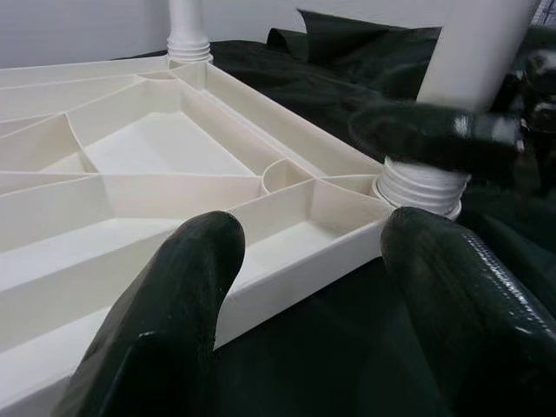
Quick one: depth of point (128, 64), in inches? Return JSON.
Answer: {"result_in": 14.3}
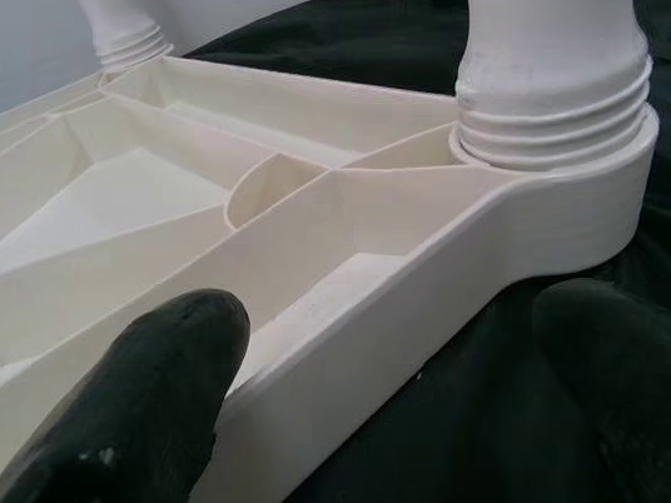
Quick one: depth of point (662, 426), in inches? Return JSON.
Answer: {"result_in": 2.6}
